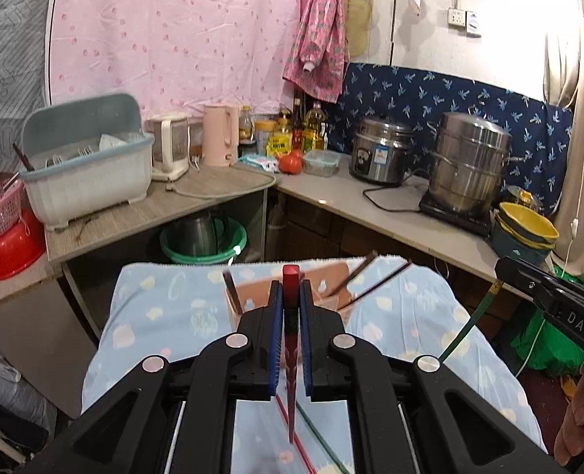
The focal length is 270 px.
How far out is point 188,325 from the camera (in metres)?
0.448

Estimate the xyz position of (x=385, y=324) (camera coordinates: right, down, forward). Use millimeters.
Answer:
(179, 171, 487)

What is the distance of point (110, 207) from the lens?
2.181 feet

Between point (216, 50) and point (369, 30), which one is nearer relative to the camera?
point (216, 50)

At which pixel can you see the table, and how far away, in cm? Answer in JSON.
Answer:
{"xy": [165, 306], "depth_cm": 47.3}

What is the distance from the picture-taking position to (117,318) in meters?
0.423

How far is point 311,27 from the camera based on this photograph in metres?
1.016

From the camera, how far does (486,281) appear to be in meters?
0.706

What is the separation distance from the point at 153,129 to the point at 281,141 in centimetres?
56.2

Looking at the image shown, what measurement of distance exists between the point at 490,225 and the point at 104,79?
138.7 centimetres

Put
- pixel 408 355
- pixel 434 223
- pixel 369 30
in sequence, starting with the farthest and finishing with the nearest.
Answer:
1. pixel 369 30
2. pixel 434 223
3. pixel 408 355

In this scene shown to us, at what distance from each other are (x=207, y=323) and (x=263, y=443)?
23.7 centimetres

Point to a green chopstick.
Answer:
(467, 328)

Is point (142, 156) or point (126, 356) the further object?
point (142, 156)

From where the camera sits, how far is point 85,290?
76.2cm

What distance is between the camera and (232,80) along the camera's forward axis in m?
1.049

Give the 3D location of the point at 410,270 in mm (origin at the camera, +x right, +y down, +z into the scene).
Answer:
(282, 83, 609)

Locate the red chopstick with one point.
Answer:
(291, 354)

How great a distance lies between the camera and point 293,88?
1.278m

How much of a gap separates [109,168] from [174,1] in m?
0.674
